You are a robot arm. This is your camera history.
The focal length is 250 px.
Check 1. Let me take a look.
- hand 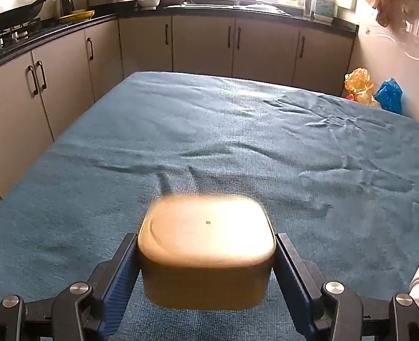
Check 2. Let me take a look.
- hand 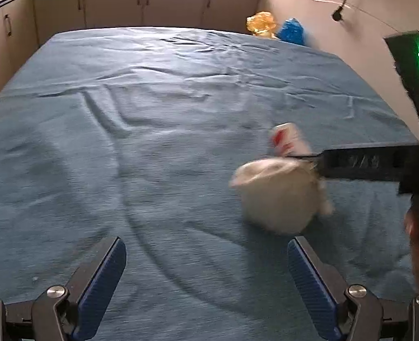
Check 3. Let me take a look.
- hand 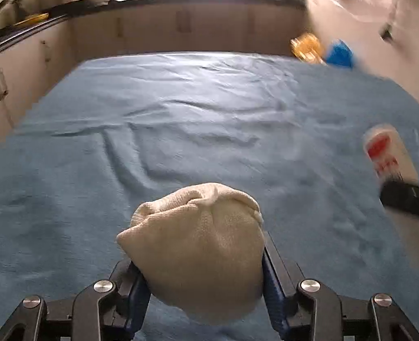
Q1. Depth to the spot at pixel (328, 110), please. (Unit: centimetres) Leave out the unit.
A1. 30.0

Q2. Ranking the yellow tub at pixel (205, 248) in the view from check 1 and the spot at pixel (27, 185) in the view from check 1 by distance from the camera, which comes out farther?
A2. spot at pixel (27, 185) in the view from check 1

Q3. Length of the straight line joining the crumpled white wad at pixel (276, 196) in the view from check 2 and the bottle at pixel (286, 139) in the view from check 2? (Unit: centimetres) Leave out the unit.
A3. 8.1

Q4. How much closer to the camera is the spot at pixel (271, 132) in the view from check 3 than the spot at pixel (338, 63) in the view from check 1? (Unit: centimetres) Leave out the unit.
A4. 98.6

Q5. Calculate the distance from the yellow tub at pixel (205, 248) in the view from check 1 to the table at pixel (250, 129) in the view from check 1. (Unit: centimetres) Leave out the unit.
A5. 22.9

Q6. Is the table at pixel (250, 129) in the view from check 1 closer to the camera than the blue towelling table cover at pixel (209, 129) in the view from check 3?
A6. No.

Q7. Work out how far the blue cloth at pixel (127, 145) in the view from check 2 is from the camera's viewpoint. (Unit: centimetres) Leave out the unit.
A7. 22.8

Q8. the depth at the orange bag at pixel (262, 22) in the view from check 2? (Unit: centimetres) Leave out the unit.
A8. 88.4

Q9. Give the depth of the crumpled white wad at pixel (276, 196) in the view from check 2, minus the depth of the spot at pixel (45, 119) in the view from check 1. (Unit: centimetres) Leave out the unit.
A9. -74.1

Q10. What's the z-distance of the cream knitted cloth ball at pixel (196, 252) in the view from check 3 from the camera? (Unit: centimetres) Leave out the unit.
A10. 8.4

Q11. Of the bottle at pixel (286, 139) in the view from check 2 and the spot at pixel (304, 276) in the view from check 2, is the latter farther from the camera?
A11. No.

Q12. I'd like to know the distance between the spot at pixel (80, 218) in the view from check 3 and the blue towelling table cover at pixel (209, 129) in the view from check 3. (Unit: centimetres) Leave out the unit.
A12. 15.3

